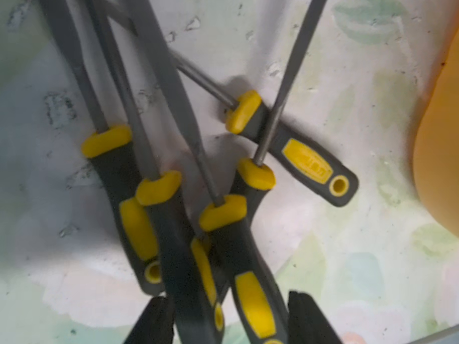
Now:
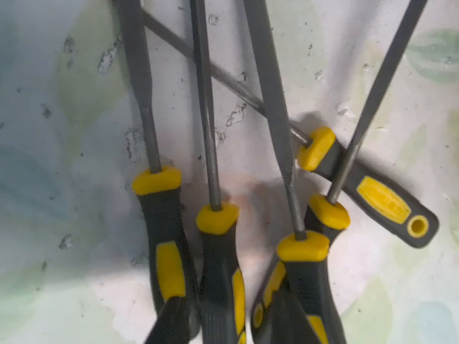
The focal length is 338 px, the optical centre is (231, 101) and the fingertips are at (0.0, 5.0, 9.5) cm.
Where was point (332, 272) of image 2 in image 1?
[268, 231]
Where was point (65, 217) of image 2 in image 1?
out of view
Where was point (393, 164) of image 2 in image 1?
[323, 125]
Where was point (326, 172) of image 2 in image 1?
[252, 134]
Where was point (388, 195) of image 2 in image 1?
[312, 156]
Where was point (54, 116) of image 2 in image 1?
out of view
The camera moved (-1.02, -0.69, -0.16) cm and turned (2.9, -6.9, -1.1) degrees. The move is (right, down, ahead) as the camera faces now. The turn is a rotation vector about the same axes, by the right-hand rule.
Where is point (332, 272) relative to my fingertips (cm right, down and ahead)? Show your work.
Match in image 1: (268, 231)
Lens distortion: small
With the camera's turn undone = (268, 231) rotated by (-2.9, 6.9, 1.1) degrees = (308, 255)
Disparity in x = 308 - 332 = -24 px
Pixels from centre = 308 - 231 = 77 px
Depth = (focal length * move right - pixels from centre * move ahead) / disparity = (338 * (-1.02) - 77 * (-0.16)) / (-24) = (-344.76 - (-12.32)) / (-24) = -332.44 / (-24) = 13.9 cm
Right of the camera ~ 4.2 cm
Down from the camera ~ 6.6 cm
Offset = (right, down, depth) - fingertips = (4.2, 6.6, 13.9) - (0.0, 5.0, 9.5) = (4.2, 1.6, 4.4) cm
Between the fingers? no
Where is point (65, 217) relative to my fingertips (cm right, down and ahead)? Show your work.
Match in image 1: out of view, so can't triangulate
Depth by eye ~ 11.9 cm
Right of the camera ~ -5.9 cm
Down from the camera ~ 3.8 cm
Offset = (right, down, depth) - fingertips = (-5.9, 3.8, 11.9) - (0.0, 5.0, 9.5) = (-5.9, -1.2, 2.4) cm
Between the fingers? no
